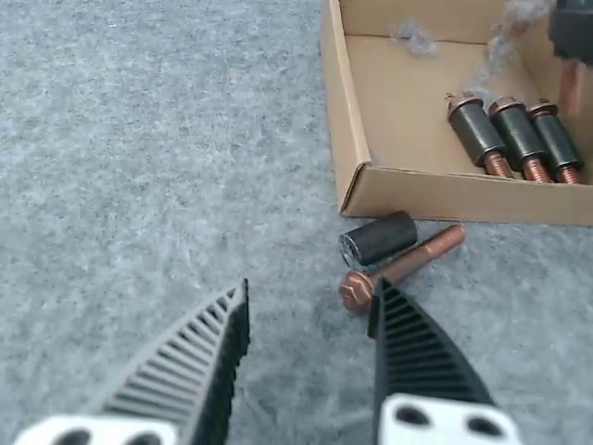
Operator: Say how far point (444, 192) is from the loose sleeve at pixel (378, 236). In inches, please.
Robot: 1.5 in
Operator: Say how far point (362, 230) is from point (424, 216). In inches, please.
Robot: 1.7 in
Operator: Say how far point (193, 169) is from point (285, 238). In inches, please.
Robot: 2.1 in
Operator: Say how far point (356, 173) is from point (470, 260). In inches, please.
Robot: 2.8 in
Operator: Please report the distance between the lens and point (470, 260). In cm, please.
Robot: 19.6 cm
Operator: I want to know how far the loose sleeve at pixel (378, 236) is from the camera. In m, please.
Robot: 0.178 m
